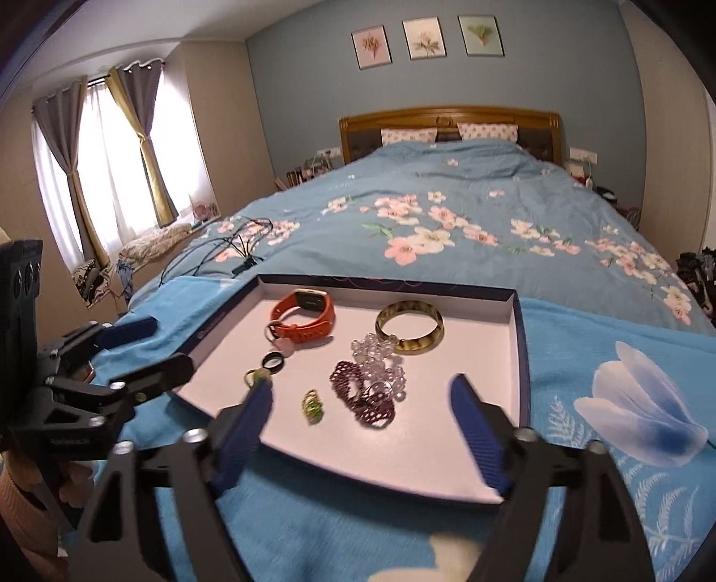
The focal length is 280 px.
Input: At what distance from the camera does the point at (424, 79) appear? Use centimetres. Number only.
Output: 151.6
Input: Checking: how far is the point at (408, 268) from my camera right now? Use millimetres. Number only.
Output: 461
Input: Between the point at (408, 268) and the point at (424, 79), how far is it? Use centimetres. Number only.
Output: 205.1
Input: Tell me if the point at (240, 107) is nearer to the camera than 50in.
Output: Nope
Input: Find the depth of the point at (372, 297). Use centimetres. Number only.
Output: 28.0
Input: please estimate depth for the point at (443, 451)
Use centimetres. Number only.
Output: 15.1
